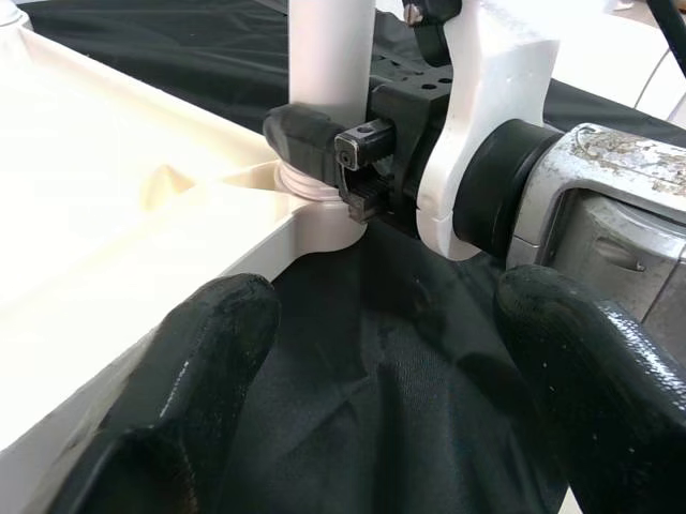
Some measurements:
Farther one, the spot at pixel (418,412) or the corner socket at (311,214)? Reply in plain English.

The corner socket at (311,214) is more distant.

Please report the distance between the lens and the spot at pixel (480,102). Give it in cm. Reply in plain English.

Close to 12.3 cm.

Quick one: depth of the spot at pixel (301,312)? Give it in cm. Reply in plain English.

Around 20.2 cm.

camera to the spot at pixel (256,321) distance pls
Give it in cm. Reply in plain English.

8.8 cm or so.

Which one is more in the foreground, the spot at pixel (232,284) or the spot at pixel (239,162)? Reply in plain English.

I'd say the spot at pixel (232,284).

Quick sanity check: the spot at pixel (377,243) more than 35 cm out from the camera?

No.

